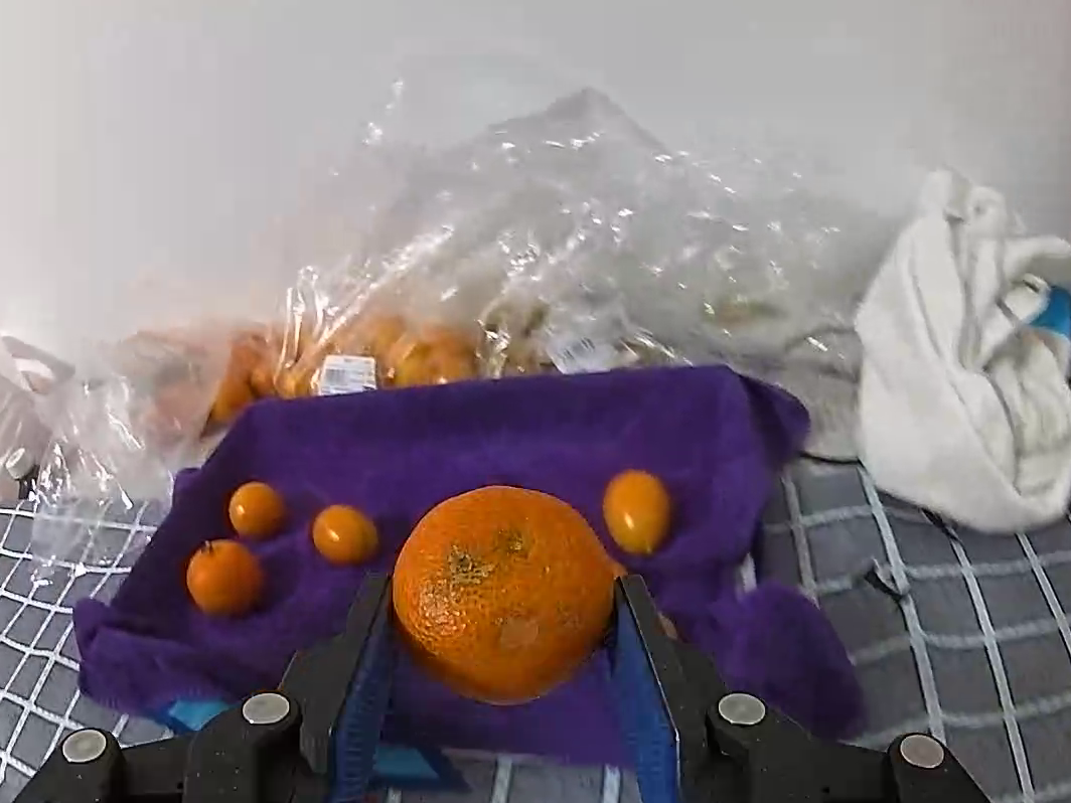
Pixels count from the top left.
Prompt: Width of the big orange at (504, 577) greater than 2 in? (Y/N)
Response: N

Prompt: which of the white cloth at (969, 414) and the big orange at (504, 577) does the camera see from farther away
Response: the white cloth

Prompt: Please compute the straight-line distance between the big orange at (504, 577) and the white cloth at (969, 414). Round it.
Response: roughly 10 in

